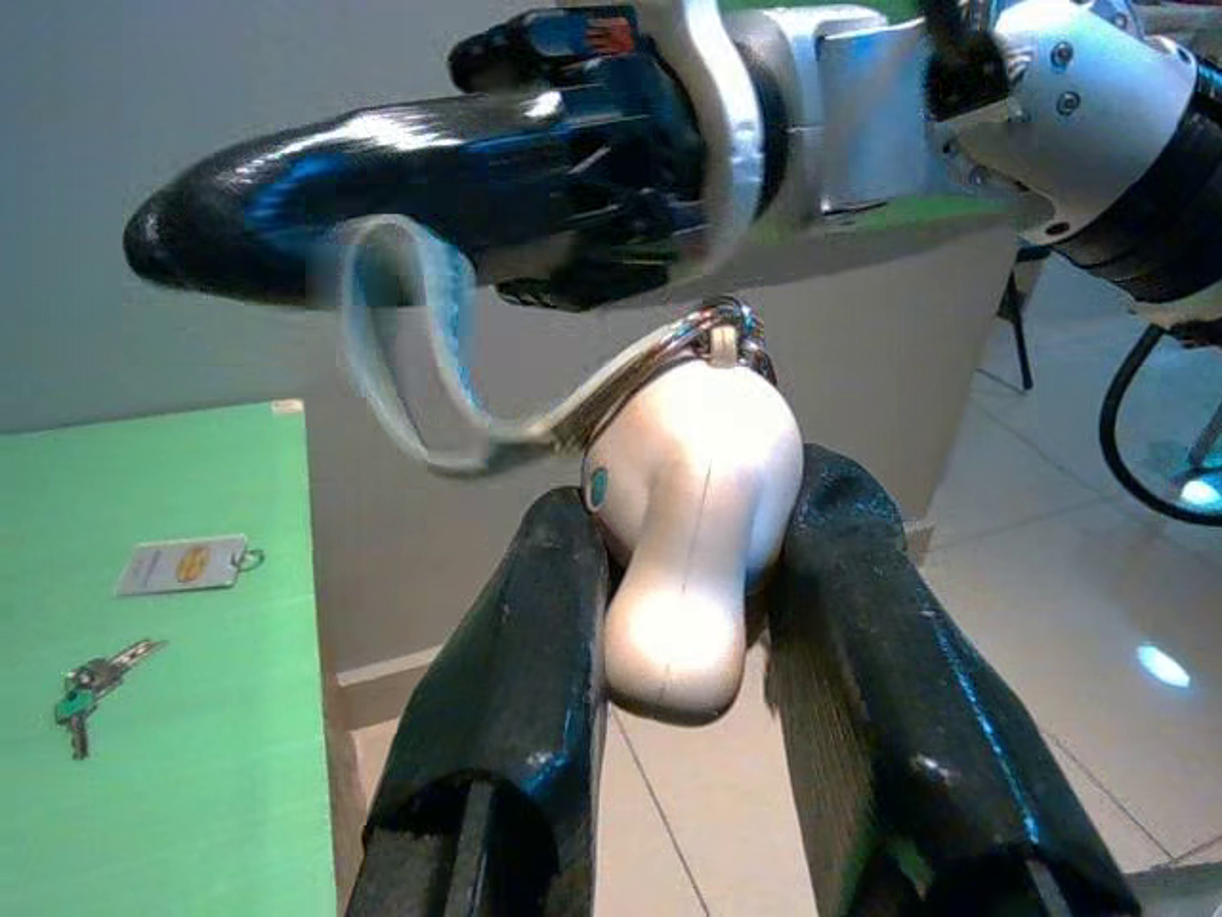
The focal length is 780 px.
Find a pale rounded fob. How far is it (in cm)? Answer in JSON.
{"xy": [694, 472], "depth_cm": 7.8}
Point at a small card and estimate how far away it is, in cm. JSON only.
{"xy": [184, 564], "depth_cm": 54.2}
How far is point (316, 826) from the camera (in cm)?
40.9
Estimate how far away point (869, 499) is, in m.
0.082
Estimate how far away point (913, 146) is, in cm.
17.1
